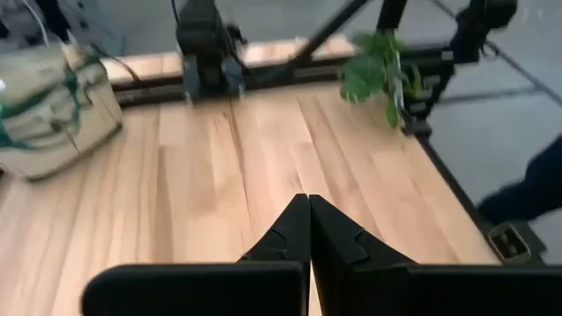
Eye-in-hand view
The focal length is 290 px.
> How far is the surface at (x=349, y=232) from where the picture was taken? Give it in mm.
73 mm
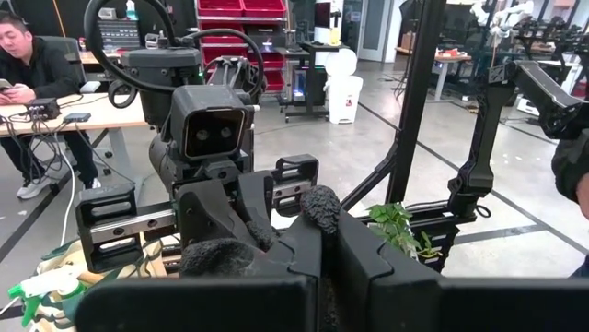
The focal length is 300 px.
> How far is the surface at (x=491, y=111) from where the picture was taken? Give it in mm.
672 mm
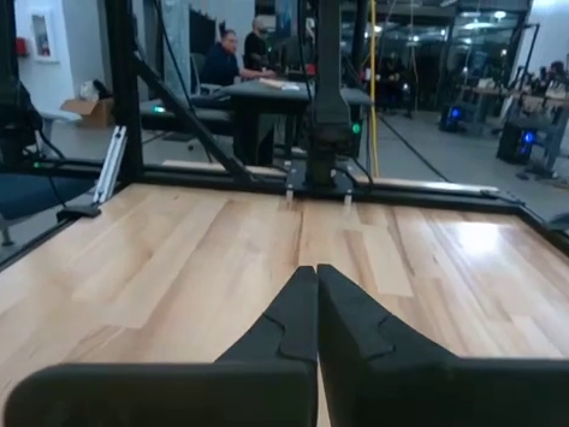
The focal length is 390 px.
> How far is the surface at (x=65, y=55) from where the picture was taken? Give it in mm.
5195 mm
